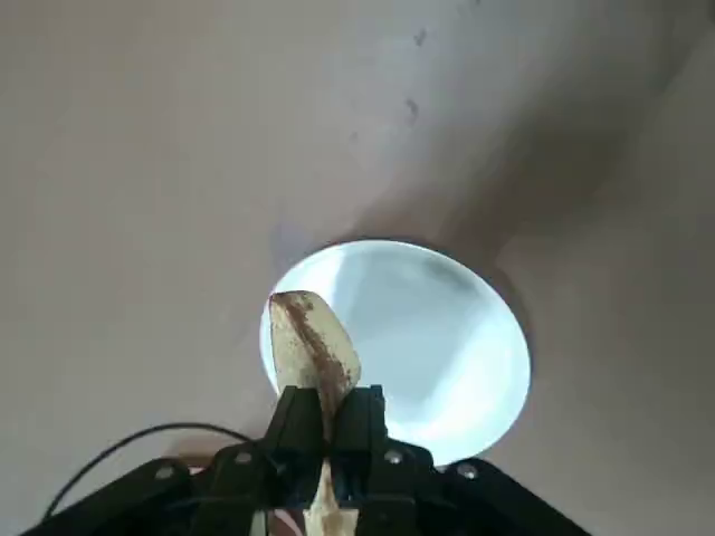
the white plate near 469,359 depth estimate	293 millimetres.
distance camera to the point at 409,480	93 millimetres.
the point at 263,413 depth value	377 millimetres.
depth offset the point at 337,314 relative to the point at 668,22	109 millimetres.
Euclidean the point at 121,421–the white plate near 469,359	360 millimetres.
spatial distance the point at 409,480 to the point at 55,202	363 millimetres.
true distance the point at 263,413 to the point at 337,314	136 millimetres.
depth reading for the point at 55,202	337 millimetres.
